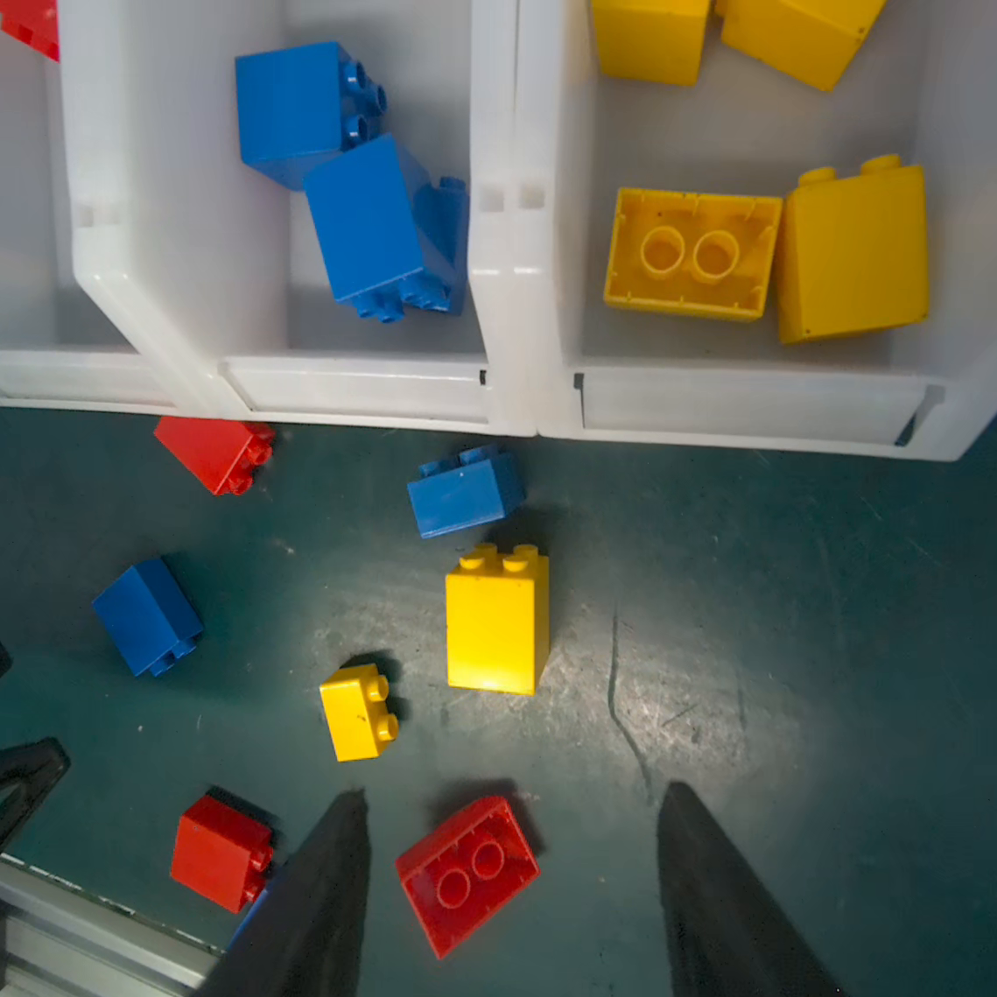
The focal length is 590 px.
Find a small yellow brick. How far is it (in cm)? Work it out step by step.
Pixel: (494, 585)
Endpoints: (446, 619), (548, 619)
Size in the image = 548 − 446 = 102 px
True size ≈ 3.6 cm
Depth = focal length × true size ÷ size in the image = 590 × 3.6 ÷ 102 = 20.8 cm
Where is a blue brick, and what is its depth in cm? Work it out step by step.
Pixel: (307, 96)
Endpoints: (239, 128), (386, 104)
Size in the image = √((386 − 239)² + (128 − 104)²) = 149 px
True size ≈ 5.1 cm
Depth = focal length × true size ÷ size in the image = 590 × 5.1 ÷ 149 = 20.2 cm
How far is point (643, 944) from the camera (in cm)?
23.9
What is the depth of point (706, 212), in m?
0.18
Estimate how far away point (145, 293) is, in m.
0.17
